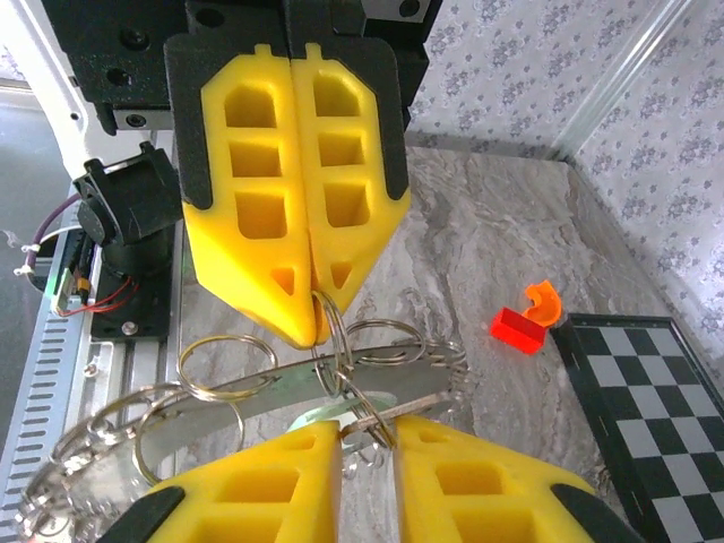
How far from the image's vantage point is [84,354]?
41.6 cm

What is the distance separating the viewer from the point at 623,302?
0.671m

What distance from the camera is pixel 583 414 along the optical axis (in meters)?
0.526

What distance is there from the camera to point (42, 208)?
49.7 cm

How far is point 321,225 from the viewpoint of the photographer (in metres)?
0.098

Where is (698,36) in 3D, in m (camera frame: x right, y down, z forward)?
(0.519, -0.365, 0.680)

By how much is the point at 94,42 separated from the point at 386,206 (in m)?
0.082

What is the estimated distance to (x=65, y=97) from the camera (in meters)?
0.344

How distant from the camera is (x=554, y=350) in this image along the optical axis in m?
0.575

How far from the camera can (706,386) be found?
0.552 meters

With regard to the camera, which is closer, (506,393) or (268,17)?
(268,17)

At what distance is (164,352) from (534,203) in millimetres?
624

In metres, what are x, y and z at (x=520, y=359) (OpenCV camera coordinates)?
(0.197, 0.109, 0.552)

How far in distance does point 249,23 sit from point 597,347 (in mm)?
563

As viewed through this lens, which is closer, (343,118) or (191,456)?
(343,118)

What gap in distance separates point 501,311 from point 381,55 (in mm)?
487

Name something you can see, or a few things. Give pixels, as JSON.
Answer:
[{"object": "pale teal key", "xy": [318, 413]}, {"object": "ring", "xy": [339, 327]}]

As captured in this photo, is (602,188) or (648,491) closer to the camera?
(648,491)
